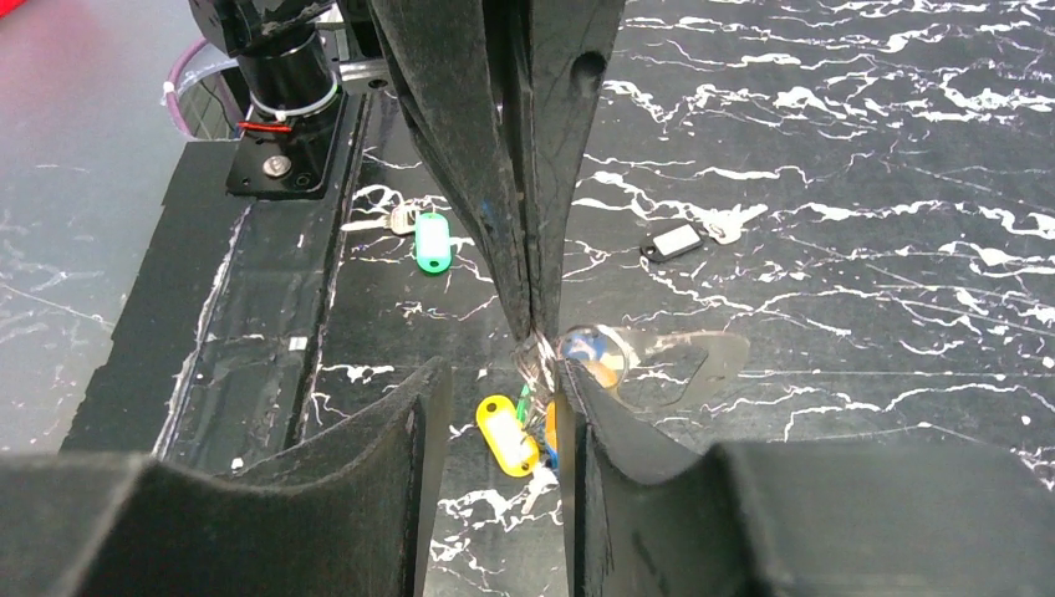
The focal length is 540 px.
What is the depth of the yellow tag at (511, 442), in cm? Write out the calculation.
True size ≈ 4.7 cm
Opposite edges: (486, 398), (528, 473)
Apparent size = √((528 − 486)² + (473 − 398)²) = 86 px
Depth = focal length × true size ÷ apparent size = 540 × 4.7 ÷ 86 = 29.5 cm
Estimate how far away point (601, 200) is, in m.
0.388
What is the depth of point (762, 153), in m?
0.416
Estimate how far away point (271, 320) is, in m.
0.333
